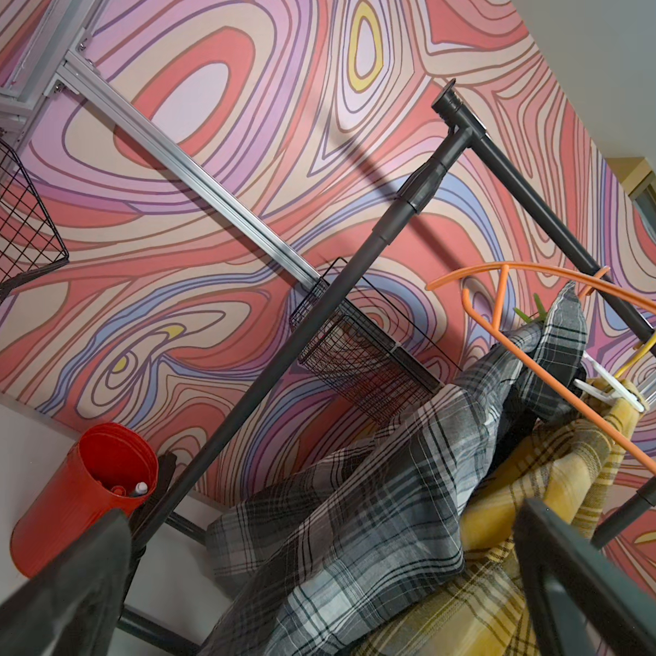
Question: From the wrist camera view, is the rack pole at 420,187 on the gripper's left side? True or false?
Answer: false

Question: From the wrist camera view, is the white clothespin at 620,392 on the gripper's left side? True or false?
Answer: false

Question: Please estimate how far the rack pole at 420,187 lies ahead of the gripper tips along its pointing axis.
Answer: Approximately 0.342 m.

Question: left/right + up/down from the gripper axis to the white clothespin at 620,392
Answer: 0.325 m to the right / 0.144 m down.

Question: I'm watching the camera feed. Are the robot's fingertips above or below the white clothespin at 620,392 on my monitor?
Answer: Below.

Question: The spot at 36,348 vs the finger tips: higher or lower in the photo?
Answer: Higher.

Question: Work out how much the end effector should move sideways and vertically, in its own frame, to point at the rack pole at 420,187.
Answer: 0.119 m to the right / 0.033 m up.

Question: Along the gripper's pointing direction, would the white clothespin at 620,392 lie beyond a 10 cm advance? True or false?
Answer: true

